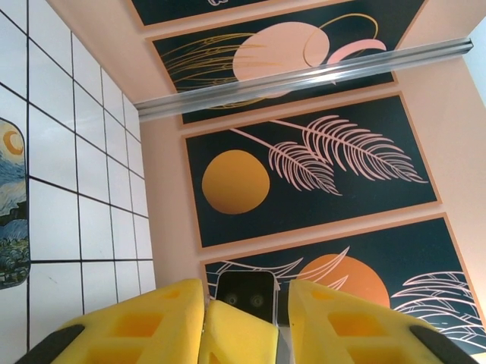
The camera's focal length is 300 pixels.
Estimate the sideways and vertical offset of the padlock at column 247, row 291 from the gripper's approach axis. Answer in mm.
2 millimeters to the right and 84 millimeters down.

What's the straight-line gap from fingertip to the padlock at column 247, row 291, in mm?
Around 116 millimeters.

